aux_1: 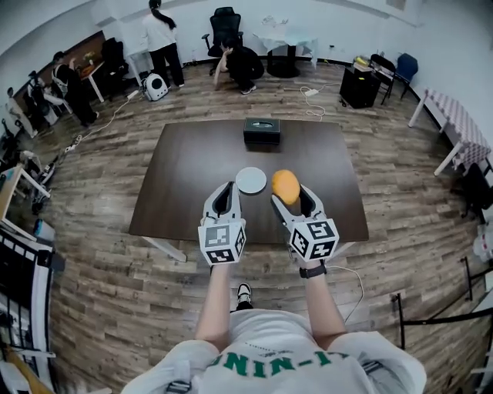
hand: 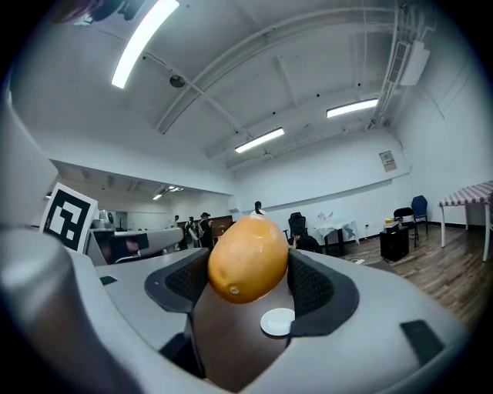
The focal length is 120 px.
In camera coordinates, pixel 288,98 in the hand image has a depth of 224 cm.
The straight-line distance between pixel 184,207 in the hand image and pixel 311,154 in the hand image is 748 cm.
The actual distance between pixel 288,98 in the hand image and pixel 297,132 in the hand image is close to 131 cm.
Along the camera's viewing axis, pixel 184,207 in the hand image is 699 cm out.
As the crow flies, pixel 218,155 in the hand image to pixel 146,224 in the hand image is 665 cm.
